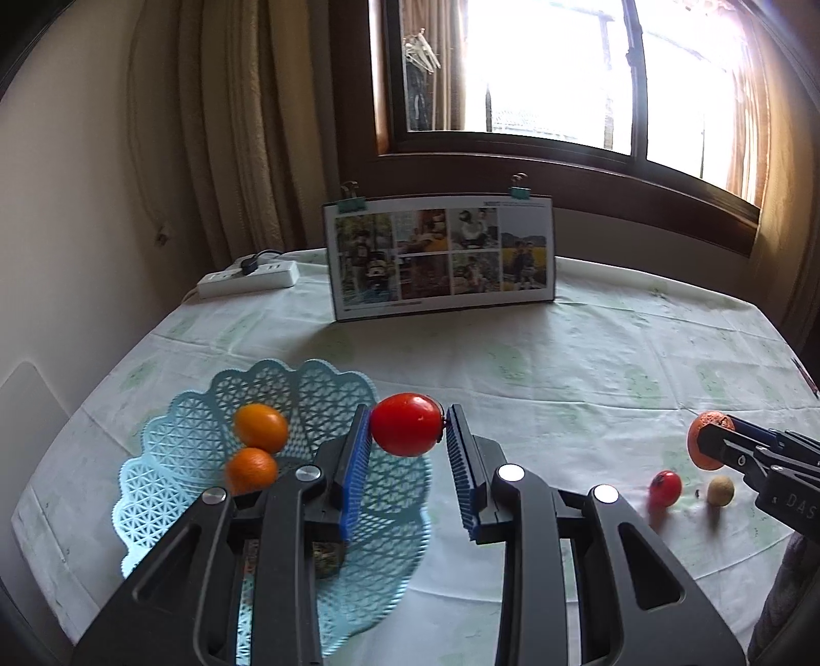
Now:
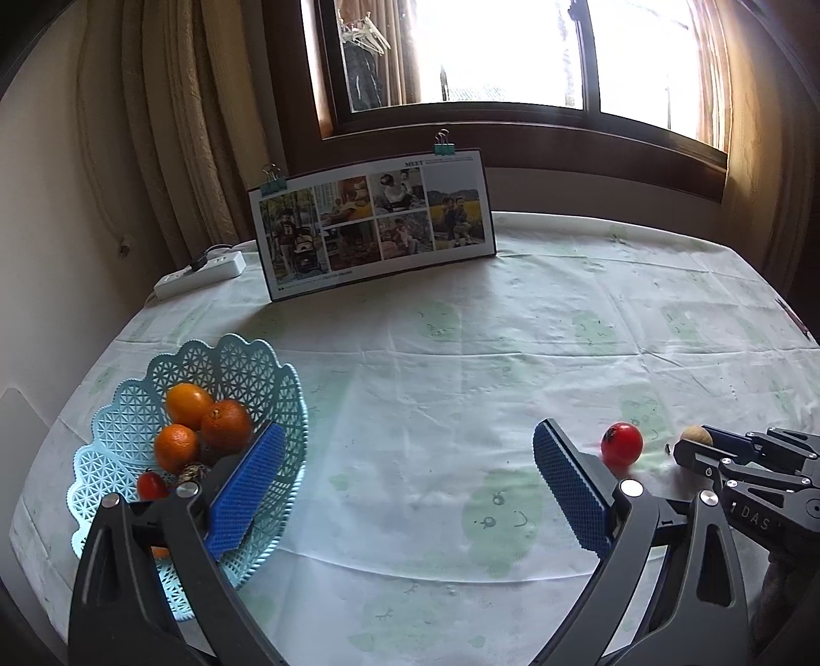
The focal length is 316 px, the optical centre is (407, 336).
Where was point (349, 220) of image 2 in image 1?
[425, 251]
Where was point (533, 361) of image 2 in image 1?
[594, 411]
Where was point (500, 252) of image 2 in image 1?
[558, 299]
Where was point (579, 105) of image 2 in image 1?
[627, 151]
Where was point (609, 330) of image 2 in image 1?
[654, 385]
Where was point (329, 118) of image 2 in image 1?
[386, 134]
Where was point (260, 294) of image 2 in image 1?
[320, 311]
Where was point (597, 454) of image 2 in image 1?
[645, 495]
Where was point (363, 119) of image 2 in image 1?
[418, 140]
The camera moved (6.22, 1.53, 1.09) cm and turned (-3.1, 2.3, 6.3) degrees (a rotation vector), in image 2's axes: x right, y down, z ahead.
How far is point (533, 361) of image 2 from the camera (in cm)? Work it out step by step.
In image 1: (594, 411)
Lens distortion: too large to triangulate
Estimated depth ≈ 24.3 cm
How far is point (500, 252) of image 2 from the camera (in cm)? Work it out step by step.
In image 1: (558, 299)
Lens distortion: too large to triangulate
Estimated depth ≈ 39.7 cm
